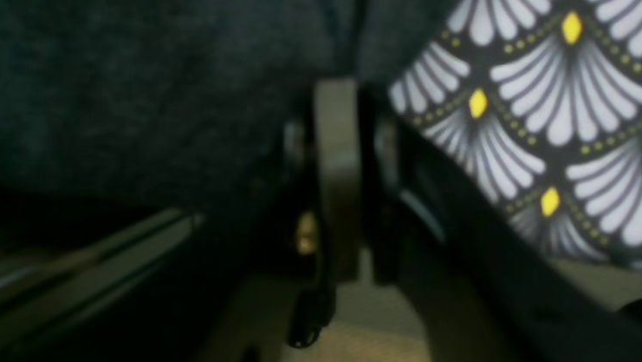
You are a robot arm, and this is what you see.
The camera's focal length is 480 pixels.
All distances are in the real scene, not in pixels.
I want to know how far the point at x=521, y=261 is from the point at x=9, y=136. -> 13.4 cm
Where along the depth axis is the point at x=45, y=175, counting from the camera? -> 13.6 cm
What is the true 3D distance from the point at x=569, y=357 to the point at x=45, y=175? -> 13.5 cm
Give the 3D distance separating the point at x=257, y=199 and the point at x=295, y=174. -> 1.0 cm
How big is the depth gap between the point at x=295, y=174 and the point at x=569, y=357? -> 3.9 cm
The point at x=521, y=261 closer than 3 cm to the lens? True or false? -> False
What's farther from the viewpoint: the point at x=257, y=199 or the point at x=9, y=136? -> The point at x=9, y=136
how far away is the point at x=607, y=345 from the camera in this shot -> 5.1 cm
